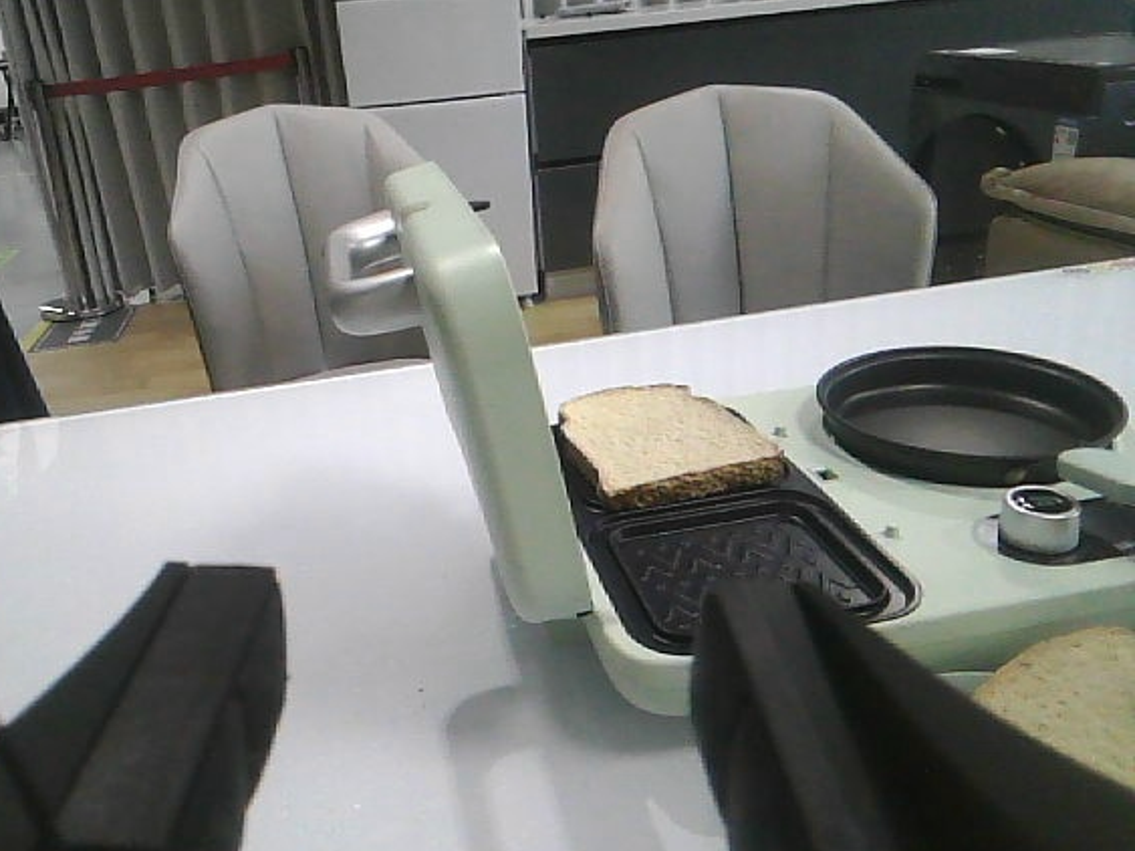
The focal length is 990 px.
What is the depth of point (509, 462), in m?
0.354
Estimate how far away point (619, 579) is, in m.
0.487
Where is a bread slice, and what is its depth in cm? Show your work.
Location: (654, 444)
Edges: (571, 457), (750, 427)
Span in pixels = √((750 − 571)² + (457 − 427)²) = 181 px
Physical span ≈ 10.8 cm
Depth = focal length × physical span ÷ span in pixels = 990 × 10.8 ÷ 181 = 59.1 cm
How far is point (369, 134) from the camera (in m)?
1.749
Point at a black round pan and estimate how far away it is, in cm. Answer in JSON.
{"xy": [944, 414], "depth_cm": 62.2}
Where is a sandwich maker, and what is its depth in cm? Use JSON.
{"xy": [914, 555], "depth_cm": 47.6}
